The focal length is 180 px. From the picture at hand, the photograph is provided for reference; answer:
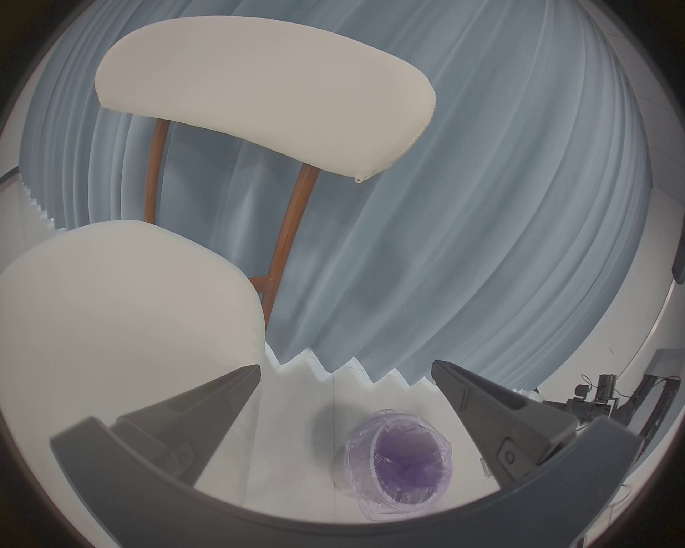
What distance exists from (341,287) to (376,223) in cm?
20.1

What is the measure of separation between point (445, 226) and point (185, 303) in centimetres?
46.0

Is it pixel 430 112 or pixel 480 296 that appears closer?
pixel 430 112

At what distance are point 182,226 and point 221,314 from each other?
33.8 cm

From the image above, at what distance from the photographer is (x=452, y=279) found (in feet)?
1.63

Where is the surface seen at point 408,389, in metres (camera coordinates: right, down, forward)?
(0.313, 0.548, 0.764)

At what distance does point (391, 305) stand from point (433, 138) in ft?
1.38

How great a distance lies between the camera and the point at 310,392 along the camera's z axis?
0.57 meters

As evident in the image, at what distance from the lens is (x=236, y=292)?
0.22 metres

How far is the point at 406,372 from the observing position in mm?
767

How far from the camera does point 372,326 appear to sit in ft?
1.67

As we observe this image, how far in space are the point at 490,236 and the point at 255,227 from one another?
0.59 meters

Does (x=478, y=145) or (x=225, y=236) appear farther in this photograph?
(x=225, y=236)

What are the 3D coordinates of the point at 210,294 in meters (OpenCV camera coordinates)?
(-0.158, 0.025, 0.191)

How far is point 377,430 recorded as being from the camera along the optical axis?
0.33 m

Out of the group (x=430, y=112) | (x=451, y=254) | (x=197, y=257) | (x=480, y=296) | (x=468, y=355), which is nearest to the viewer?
(x=430, y=112)

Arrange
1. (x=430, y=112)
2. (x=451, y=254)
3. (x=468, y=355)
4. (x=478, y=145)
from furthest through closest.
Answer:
1. (x=468, y=355)
2. (x=451, y=254)
3. (x=478, y=145)
4. (x=430, y=112)

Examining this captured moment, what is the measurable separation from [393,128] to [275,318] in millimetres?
561

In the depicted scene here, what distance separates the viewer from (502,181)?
374 mm

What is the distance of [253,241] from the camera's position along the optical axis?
371 mm

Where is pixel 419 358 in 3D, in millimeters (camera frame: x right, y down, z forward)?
(333, 369, 731)

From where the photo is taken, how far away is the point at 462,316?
2.019ft

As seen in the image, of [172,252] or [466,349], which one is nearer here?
[172,252]
